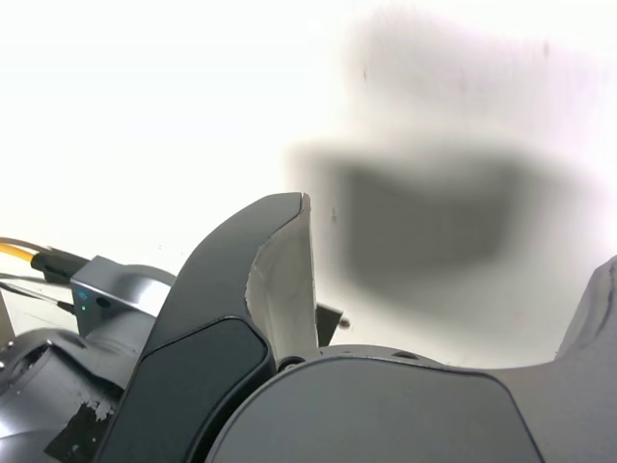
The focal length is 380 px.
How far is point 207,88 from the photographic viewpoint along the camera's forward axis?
19.7 cm

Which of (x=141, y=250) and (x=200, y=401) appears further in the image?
(x=141, y=250)

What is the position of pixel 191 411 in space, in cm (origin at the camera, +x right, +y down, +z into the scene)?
(-1.8, 2.9, 6.0)

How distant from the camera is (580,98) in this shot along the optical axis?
16.1 cm

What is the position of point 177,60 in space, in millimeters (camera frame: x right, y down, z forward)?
(-66, -88, 192)

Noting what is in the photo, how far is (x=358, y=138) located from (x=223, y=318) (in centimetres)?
14.2

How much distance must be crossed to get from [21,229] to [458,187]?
1.050 feet

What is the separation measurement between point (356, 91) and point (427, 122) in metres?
0.04

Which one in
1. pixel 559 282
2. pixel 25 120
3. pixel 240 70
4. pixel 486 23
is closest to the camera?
pixel 486 23

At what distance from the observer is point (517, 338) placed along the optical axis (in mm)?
240

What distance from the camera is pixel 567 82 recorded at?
0.16 meters

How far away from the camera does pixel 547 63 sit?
0.16m

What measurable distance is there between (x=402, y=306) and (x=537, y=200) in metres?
0.10

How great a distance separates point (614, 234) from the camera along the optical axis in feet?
0.62

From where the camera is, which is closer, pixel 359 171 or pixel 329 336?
pixel 359 171

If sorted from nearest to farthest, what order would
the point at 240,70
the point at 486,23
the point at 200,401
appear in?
the point at 200,401 < the point at 486,23 < the point at 240,70

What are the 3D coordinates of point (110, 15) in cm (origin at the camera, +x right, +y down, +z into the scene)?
(-9.8, -10.9, 18.7)

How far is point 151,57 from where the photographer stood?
194mm

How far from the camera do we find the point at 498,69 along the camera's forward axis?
16.2 centimetres

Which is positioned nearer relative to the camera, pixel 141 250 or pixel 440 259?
pixel 440 259

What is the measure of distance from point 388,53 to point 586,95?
8.6 cm

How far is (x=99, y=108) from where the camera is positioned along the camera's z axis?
0.22 metres

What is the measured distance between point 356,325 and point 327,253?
0.06 meters
